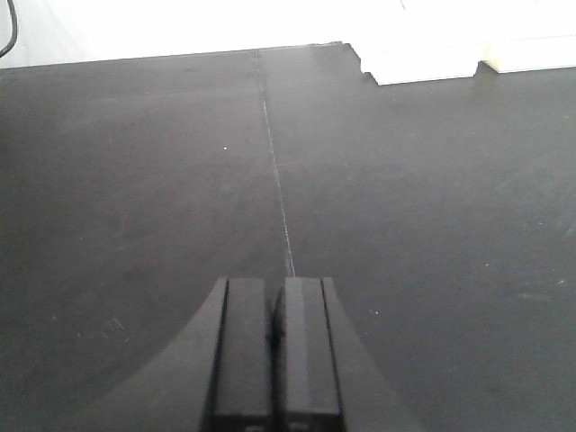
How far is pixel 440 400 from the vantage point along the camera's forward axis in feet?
0.752

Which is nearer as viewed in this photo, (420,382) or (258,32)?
(420,382)

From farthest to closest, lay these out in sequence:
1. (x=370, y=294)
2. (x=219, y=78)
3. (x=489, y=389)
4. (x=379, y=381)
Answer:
(x=219, y=78) > (x=370, y=294) > (x=489, y=389) > (x=379, y=381)

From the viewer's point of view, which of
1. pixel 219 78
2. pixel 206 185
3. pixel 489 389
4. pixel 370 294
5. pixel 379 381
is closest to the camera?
pixel 379 381

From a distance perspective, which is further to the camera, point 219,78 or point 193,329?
point 219,78

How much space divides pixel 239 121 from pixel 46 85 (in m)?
0.344

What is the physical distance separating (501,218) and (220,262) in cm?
22.3

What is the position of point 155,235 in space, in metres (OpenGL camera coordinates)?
(-0.099, -0.032, -0.361)

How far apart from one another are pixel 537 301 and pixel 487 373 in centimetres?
7.5

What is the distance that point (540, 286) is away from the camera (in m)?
0.298

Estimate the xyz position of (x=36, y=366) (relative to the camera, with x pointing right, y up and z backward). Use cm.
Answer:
(-14.3, -10.1, -26.5)

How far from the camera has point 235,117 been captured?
1.789 ft

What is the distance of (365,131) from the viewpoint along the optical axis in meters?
0.484

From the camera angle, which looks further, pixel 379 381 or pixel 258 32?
pixel 258 32

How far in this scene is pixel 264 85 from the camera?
2.094 ft

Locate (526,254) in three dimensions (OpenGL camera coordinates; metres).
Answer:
(0.180, -0.042, -0.325)

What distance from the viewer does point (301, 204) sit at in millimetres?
384

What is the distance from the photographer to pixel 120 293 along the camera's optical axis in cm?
31.1

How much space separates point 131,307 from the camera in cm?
29.8

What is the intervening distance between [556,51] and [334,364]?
0.660 m

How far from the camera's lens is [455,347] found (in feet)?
0.844

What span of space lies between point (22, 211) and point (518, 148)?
472 mm

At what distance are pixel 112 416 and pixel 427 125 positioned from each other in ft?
1.552
